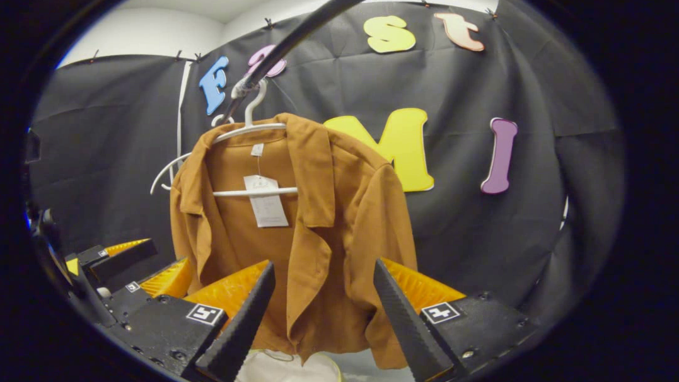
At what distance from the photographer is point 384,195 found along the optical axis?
22.4 cm

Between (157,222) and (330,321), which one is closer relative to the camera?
(330,321)

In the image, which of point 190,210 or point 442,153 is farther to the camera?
point 442,153

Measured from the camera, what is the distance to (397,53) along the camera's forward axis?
0.578 m

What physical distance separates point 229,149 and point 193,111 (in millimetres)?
969

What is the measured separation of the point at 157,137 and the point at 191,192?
94.1 centimetres

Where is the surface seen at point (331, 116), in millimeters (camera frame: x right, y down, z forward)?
(-22, -292, 655)

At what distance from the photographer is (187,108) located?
848 mm

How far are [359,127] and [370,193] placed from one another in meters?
0.475

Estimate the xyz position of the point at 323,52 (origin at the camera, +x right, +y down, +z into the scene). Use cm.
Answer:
(-5.3, -64.7, 64.7)

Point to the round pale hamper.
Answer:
[287,381]

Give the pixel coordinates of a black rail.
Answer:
(321, 15)

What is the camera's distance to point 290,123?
22.1cm

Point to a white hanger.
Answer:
(249, 128)

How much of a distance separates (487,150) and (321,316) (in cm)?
68.2

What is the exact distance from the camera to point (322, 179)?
222 mm

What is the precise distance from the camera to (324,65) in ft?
2.139

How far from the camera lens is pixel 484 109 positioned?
0.508m

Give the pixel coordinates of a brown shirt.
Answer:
(295,236)

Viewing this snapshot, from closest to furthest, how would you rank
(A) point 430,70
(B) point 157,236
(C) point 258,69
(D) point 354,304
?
(C) point 258,69 < (D) point 354,304 < (A) point 430,70 < (B) point 157,236

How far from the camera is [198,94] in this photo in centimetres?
82.1
